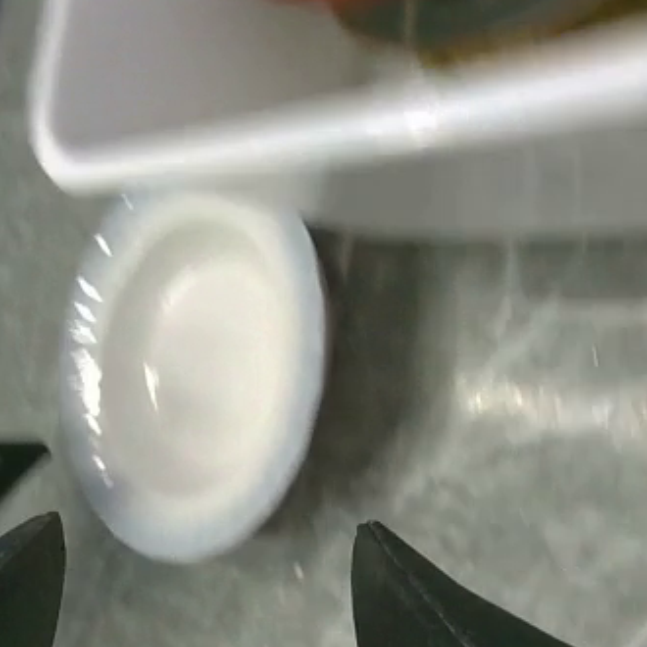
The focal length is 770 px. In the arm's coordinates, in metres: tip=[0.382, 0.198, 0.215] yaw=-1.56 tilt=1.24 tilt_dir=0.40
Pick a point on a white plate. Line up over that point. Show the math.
White plate: at (199, 367)
Where the gripper would land: (629, 560)
Gap right in the image: about -0.210 m
Gap up in the image: about 0.113 m
Image right, in the arm's axes = (cos(yaw), sin(yaw)) = (cos(-1.56), sin(-1.56)) = (0.011, -1.000)
Image up, in the arm's axes = (-sin(yaw), cos(yaw)) = (1.000, 0.011)
Move = gap right * image right + gap up * image up = -0.210 * (0.011, -1.000) + 0.113 * (1.000, 0.011) = (0.111, 0.211) m
Target = tip + move = (0.382, 0.198) + (0.111, 0.211) = (0.493, 0.409) m
Distance to move = sqrt(0.111^2 + 0.211^2) = 0.238 m
Lined up to begin with (within 0.02 m)? 0.238 >= 0.02, so no
